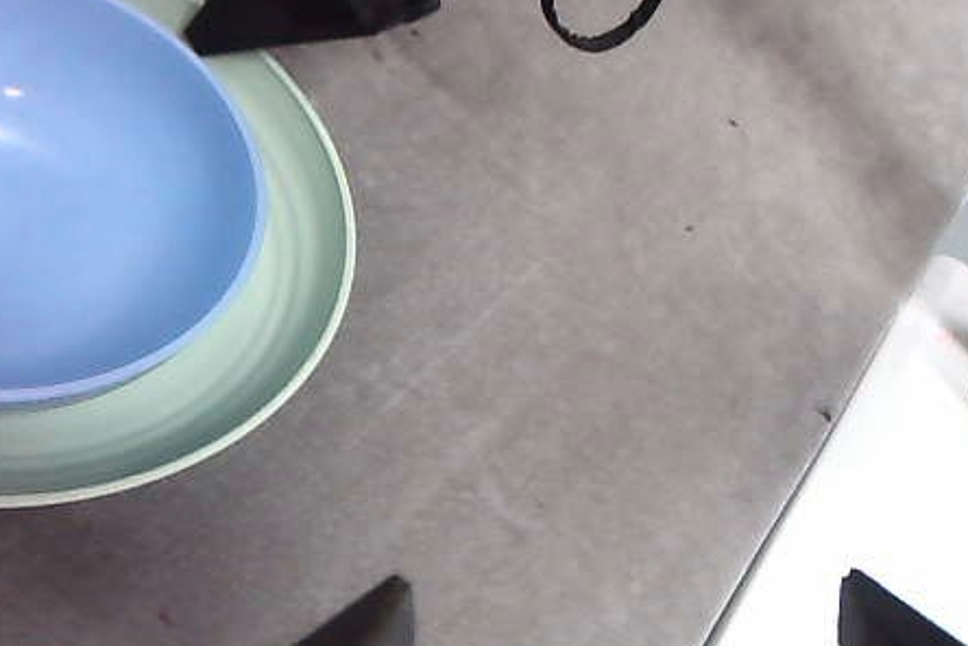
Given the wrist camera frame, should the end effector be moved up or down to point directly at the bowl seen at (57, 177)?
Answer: Up, toward the bowl seen at (57, 177).
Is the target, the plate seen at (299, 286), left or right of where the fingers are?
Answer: Left.
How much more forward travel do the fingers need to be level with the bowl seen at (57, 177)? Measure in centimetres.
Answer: I'd say 21 cm.
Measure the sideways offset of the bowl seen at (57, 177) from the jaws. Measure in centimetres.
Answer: 18 cm to the left to line up with the bowl seen at (57, 177).
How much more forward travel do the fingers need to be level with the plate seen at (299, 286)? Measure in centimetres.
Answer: 21 cm along the approach axis.
